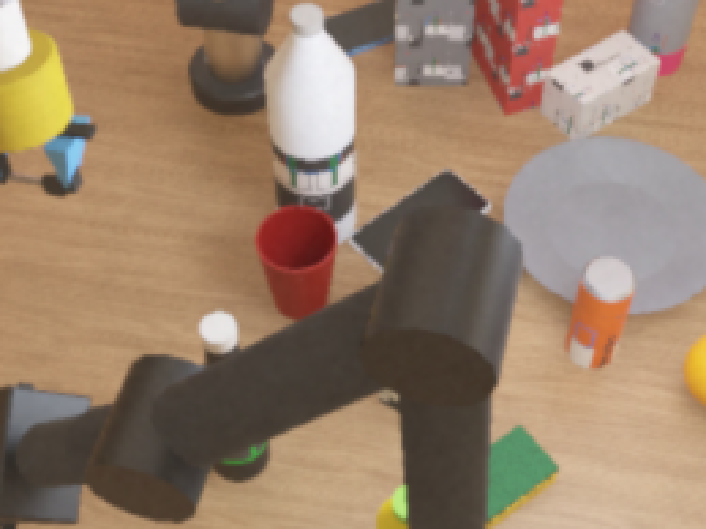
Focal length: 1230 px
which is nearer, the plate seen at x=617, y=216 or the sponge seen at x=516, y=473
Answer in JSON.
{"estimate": "sponge"}
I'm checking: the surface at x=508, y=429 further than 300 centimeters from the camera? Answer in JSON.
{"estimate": false}
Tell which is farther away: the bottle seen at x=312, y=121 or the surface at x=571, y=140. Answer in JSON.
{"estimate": "surface at x=571, y=140"}
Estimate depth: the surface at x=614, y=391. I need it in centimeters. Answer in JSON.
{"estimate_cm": 126}
